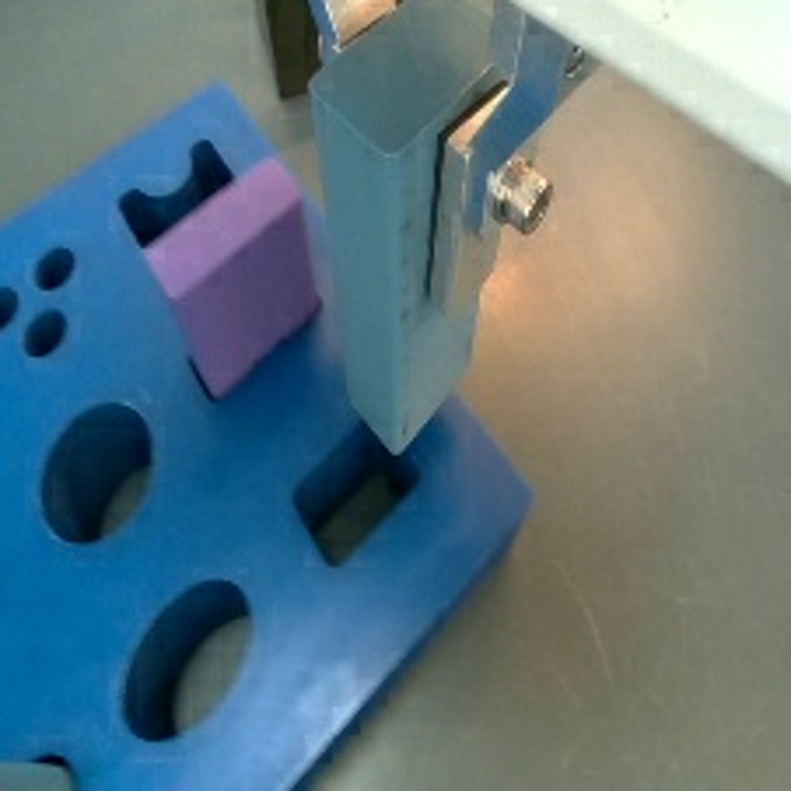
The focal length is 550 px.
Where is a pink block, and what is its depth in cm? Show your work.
Pixel: (236, 278)
Edges: (180, 320), (305, 237)
Size in pixels = sqrt((305 - 180)^2 + (320 - 237)^2) = 150 px
Physical size ≈ 5.0 cm
Depth = focal length * physical size / size in pixels = 550 * 5.0 / 150 = 18.3 cm
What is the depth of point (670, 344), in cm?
28.1
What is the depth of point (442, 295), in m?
0.141
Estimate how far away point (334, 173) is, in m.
0.129
